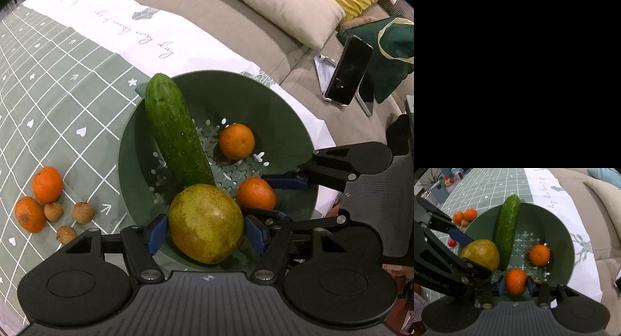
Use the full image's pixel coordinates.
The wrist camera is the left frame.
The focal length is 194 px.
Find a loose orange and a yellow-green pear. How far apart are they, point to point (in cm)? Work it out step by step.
Loose orange: pixel (237, 141), depth ≈ 21.9 cm
Yellow-green pear: pixel (207, 223), depth ≈ 12.8 cm
Difference in the image plane ≈ 7.9 cm
Depth difference = 21.9 − 12.8 = 9.1 cm
Straight-line distance = √(difference in the image plane² + depth difference²) = √(7.9² + 9.1²) = 12.1 cm
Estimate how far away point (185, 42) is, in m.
0.278
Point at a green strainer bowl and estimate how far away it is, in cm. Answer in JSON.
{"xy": [272, 109], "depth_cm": 20.6}
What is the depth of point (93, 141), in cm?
21.3
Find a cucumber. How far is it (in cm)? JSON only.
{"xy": [176, 132], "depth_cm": 15.4}
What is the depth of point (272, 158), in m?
0.242
